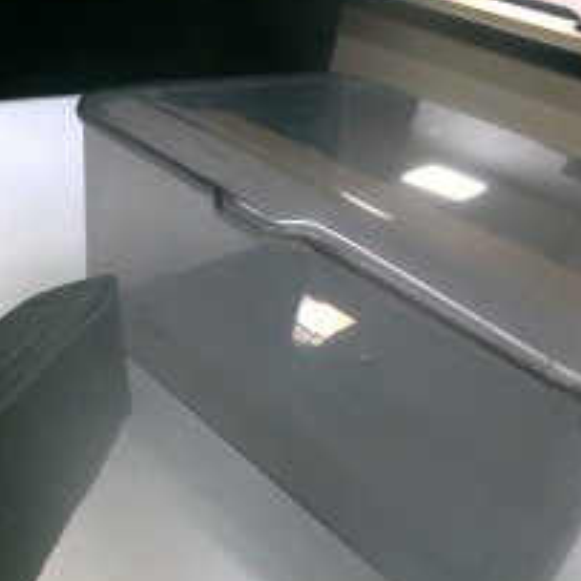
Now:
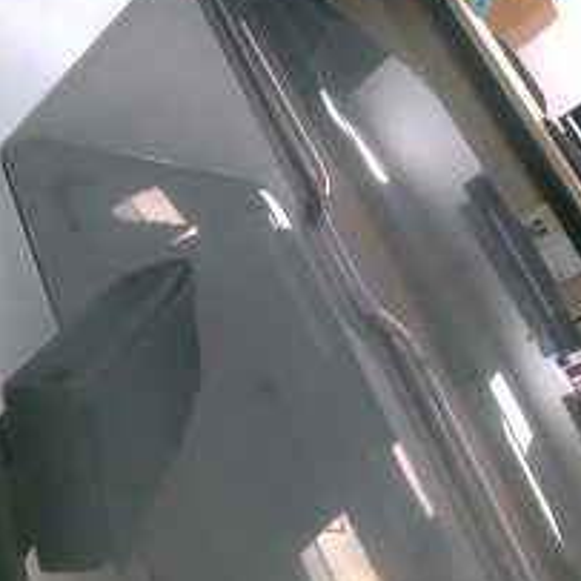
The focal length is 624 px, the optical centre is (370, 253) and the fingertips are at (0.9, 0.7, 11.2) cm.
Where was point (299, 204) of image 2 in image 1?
[212, 201]
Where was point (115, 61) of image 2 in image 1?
[114, 211]
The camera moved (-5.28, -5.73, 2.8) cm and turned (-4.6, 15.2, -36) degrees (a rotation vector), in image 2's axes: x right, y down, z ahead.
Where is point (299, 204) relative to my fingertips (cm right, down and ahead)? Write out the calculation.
In image 1: (212, 201)
Lens distortion: small
With the camera's turn undone = (212, 201) rotated by (4.6, -15.2, 36) degrees = (113, -2)
Parallax in y = -2 - 204 = -206 px
Pixels from centre = -2 - 253 = -255 px
Depth = (focal length * move down - pixels from centre * move ahead) / parallax = (624 * (-5.73) - (-255) * 2.8) / (-206) = (-3575.52 - (-714)) / (-206) = -2861.52 / (-206) = 13.9 cm
Right of the camera = (x - centre x) * depth / focal length = (299 - 370) * 13.9 / 624 = -1.6 cm
Down from the camera = (y - centre y) * depth / focal length = (204 - 253) * 13.9 / 624 = -1.1 cm
From the fingertips = (right, down, depth) - fingertips = (-1.6, -1.1, 13.9) - (0.9, 0.7, 11.2) = (-2.5, -1.8, 2.7) cm
If I closed now, would that point be between the fingertips? no
